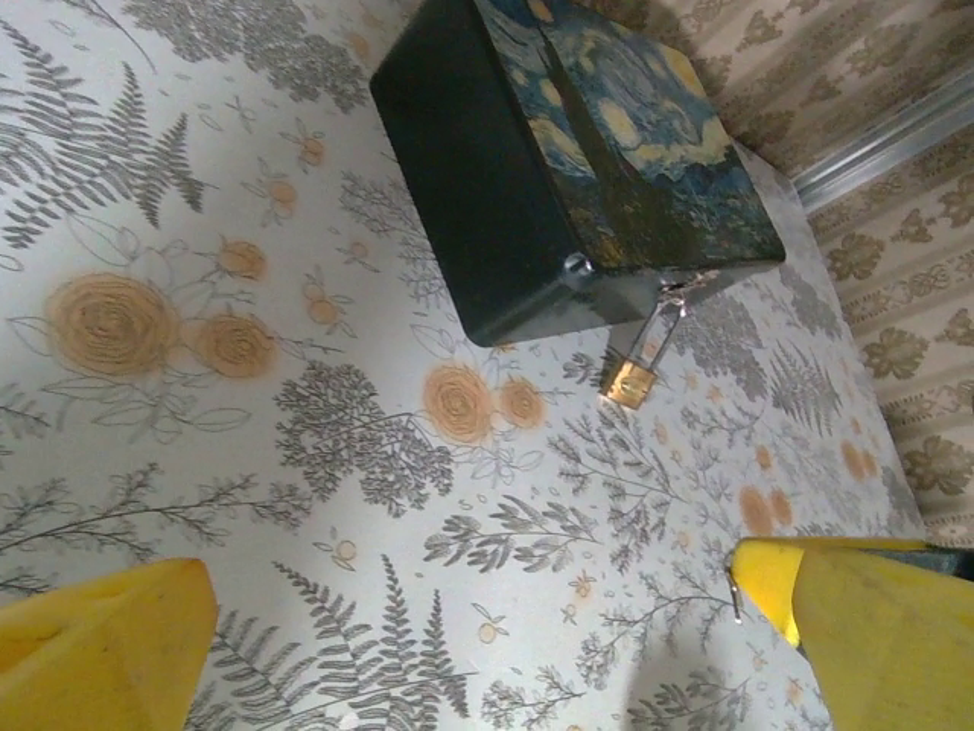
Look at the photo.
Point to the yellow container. I can't find the yellow container in this picture.
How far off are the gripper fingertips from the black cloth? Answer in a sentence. There isn't a black cloth in this view.
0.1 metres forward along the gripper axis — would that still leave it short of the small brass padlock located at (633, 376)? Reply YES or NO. YES
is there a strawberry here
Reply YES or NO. NO
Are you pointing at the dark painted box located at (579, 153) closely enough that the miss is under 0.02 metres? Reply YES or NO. NO
